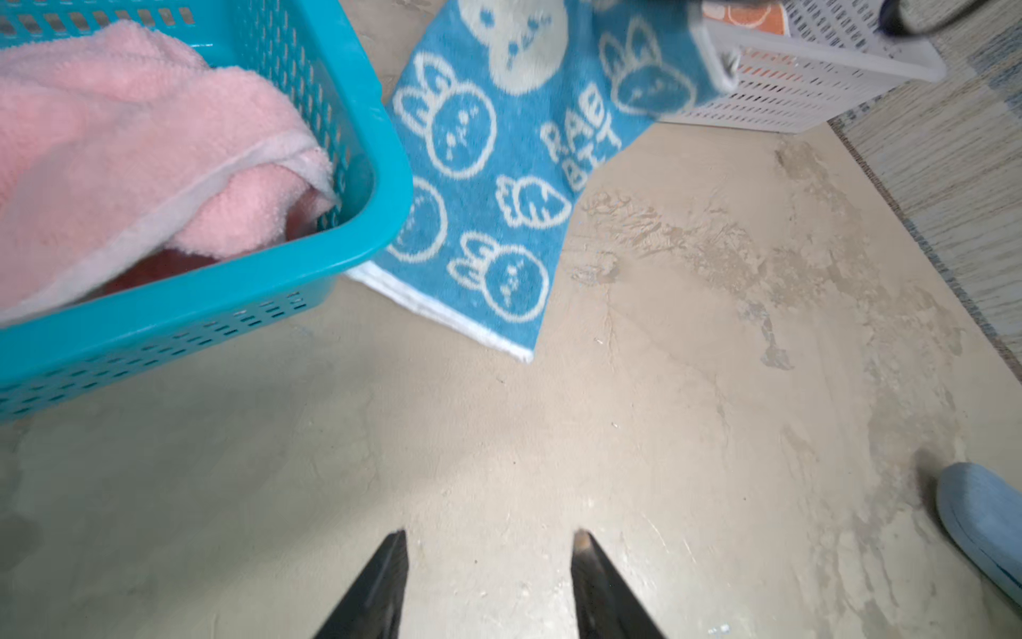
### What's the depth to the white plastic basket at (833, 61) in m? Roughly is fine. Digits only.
0.28

